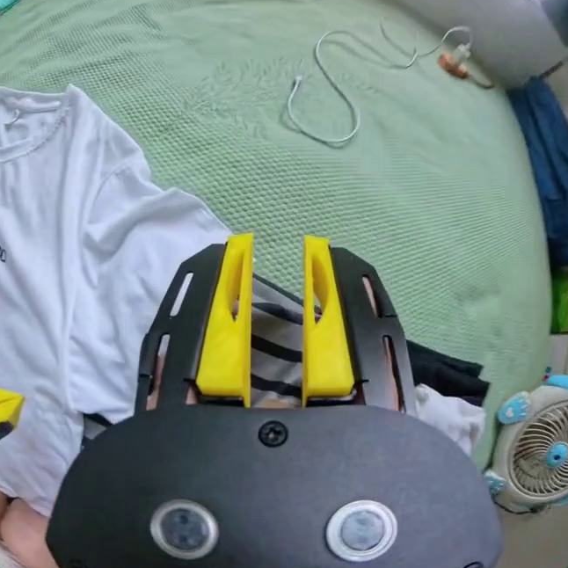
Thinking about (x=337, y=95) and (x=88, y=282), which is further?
(x=337, y=95)

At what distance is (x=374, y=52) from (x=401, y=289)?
17.72 inches

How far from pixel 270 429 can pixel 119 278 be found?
16.7 cm

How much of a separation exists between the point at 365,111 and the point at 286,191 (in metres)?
0.20

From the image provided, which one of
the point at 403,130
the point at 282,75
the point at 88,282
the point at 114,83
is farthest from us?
the point at 403,130

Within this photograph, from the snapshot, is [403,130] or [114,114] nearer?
[114,114]

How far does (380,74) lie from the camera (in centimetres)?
31.0

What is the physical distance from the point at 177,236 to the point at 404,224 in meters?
0.26

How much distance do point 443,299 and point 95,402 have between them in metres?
0.39

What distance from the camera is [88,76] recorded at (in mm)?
177

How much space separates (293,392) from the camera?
0.629 feet

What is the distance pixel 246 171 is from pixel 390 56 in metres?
0.43

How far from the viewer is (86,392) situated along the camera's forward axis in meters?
0.15

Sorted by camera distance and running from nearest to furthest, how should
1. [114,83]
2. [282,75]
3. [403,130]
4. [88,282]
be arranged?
[88,282], [114,83], [282,75], [403,130]

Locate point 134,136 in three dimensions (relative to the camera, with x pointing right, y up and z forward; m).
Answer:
(-0.159, 0.148, 0.197)

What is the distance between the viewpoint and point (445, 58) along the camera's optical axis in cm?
36.3

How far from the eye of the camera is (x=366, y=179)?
0.27 metres

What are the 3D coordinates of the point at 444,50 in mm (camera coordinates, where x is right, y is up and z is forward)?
(477, 645, 401)

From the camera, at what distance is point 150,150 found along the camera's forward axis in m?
0.20

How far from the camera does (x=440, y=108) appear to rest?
1.123 feet

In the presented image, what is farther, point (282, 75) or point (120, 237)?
point (282, 75)

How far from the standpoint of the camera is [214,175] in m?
0.22

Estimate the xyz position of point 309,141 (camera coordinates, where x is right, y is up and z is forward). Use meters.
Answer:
(0.031, 0.165, 0.254)
